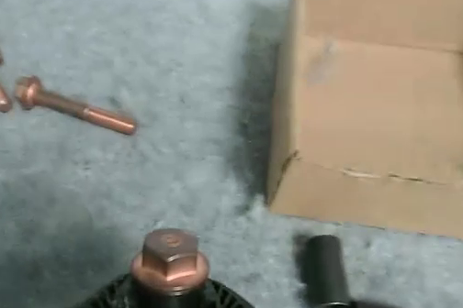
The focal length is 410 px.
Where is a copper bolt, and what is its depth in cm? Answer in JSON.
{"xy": [29, 92], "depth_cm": 25.6}
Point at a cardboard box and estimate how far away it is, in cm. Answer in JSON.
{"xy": [372, 148], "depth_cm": 25.5}
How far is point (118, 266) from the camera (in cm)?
20.9
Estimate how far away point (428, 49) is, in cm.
29.8
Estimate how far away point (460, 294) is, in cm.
20.7
